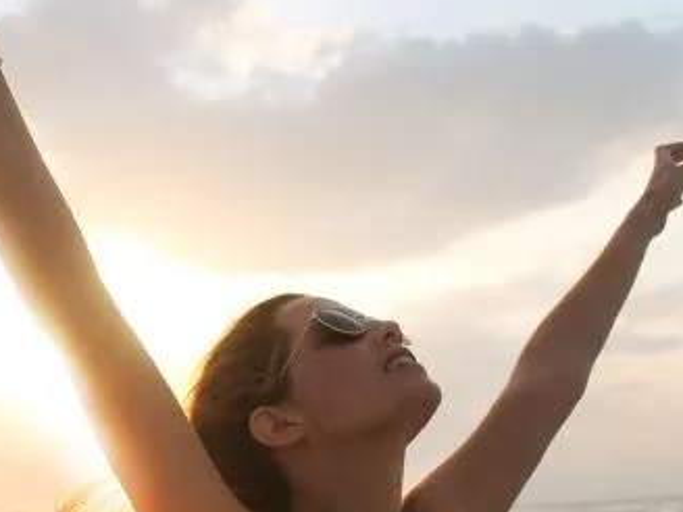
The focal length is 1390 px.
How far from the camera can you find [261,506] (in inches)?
122

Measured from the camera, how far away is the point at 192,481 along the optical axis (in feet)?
8.09

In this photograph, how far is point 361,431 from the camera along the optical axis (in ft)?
9.95

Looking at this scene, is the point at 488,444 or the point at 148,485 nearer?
the point at 148,485

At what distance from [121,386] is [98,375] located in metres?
0.05

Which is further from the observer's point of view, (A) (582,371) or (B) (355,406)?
(A) (582,371)

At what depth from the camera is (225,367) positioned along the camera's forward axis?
318cm

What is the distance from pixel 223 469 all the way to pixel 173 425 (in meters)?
0.64

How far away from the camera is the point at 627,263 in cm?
428

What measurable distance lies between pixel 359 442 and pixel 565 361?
1137 mm

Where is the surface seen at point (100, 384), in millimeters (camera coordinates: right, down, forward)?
(-433, 231, 2485)

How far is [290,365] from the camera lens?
309 centimetres

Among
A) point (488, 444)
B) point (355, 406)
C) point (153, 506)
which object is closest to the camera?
point (153, 506)

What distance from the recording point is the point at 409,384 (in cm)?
306

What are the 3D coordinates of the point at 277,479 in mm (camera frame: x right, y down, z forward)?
(-141, 499, 3100)

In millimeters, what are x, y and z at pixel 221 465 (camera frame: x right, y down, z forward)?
(-268, 472, 3124)

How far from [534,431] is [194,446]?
155 centimetres

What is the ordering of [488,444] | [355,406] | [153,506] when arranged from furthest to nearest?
1. [488,444]
2. [355,406]
3. [153,506]

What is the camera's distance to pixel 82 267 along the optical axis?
252 centimetres

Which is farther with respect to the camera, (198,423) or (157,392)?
(198,423)

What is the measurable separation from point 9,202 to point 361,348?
3.14ft

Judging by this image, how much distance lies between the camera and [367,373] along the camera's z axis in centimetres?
307

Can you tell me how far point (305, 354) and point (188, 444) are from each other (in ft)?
2.11
